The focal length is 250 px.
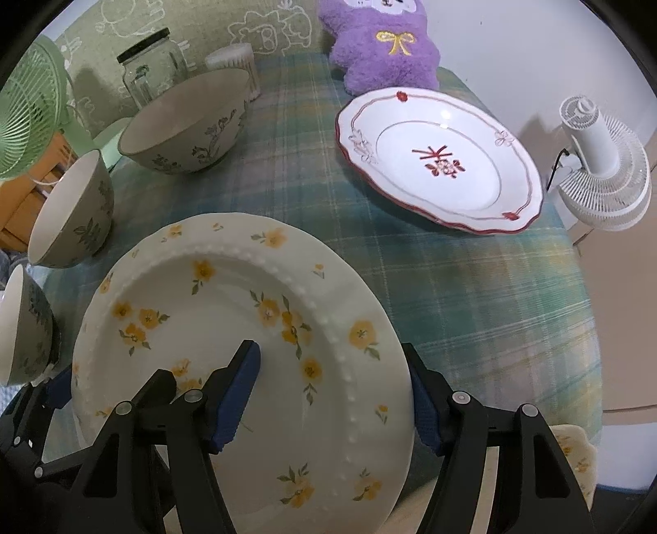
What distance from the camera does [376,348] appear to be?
0.313ft

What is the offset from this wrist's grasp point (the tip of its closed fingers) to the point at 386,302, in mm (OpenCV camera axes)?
(34, -24, 18)

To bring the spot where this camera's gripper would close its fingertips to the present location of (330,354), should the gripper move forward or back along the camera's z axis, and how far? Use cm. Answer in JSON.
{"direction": "back", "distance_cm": 3.1}

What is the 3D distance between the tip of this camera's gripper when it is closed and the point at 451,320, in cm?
7.7

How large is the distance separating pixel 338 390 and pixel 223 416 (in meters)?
0.05

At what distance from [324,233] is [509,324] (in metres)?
0.14

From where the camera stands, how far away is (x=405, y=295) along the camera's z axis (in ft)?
0.48

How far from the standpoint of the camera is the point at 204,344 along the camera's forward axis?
0.417 ft

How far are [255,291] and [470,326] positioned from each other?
0.13 metres

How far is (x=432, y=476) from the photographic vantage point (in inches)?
4.22

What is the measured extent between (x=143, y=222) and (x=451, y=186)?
266mm

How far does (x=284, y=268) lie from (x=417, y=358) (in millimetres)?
69

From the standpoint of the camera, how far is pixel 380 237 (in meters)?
0.16

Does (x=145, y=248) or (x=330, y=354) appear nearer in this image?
(x=330, y=354)

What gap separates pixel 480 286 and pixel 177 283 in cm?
18.8

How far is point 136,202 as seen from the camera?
19.5 centimetres

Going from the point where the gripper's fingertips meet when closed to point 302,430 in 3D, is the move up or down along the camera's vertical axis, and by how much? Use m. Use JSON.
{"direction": "down", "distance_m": 0.035}

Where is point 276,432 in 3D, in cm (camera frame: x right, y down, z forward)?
(-2.5, 7.6, 11.0)

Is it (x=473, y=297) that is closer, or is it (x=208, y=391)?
(x=208, y=391)

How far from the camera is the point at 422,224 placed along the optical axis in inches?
6.50

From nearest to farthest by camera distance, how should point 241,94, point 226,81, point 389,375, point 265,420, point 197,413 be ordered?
point 197,413
point 389,375
point 265,420
point 241,94
point 226,81

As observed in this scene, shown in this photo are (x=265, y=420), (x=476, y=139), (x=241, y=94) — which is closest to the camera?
(x=265, y=420)

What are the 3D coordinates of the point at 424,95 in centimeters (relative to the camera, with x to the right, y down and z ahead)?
(9.7, -18.4, 18.6)

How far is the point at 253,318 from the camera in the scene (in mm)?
126

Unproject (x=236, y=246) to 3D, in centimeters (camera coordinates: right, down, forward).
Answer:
(-4.5, -1.7, 11.9)

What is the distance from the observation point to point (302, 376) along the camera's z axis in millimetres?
113

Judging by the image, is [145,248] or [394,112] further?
[394,112]
